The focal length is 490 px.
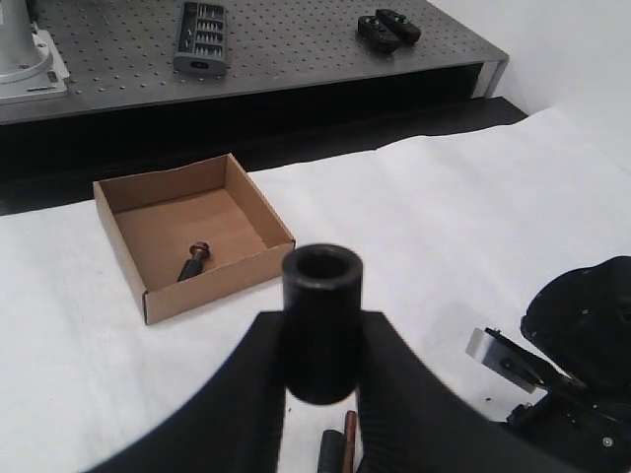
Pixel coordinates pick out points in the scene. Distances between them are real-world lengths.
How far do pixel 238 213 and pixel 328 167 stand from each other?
6.07 inches

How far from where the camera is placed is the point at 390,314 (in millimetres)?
490

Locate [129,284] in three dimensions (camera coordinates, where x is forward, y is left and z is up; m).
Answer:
(0.456, 0.174, -0.064)

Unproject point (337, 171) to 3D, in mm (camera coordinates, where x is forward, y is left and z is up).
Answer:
(643, -28, 58)

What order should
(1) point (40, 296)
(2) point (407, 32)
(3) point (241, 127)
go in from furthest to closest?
(2) point (407, 32) → (3) point (241, 127) → (1) point (40, 296)

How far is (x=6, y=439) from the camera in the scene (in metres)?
0.353

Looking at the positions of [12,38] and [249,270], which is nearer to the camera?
[249,270]

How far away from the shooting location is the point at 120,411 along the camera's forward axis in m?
0.381

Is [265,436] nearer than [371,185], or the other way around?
[265,436]

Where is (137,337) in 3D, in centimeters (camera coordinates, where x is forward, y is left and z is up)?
(42.7, 15.6, -10.7)

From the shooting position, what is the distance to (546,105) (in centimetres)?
85.1

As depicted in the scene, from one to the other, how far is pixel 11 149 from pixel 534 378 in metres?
0.546

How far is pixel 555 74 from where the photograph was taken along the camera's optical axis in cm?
82.3

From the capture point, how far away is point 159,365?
412mm

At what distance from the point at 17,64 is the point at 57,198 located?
16.2 cm

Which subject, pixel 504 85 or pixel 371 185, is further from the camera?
pixel 504 85

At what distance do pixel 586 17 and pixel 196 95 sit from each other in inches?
23.76

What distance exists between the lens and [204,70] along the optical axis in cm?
64.7

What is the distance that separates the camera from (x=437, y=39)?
2.882 feet

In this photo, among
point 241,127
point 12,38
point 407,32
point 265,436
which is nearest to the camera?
point 265,436

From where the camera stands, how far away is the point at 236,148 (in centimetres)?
65.6

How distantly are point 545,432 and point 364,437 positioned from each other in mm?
235

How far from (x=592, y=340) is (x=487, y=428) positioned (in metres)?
0.225
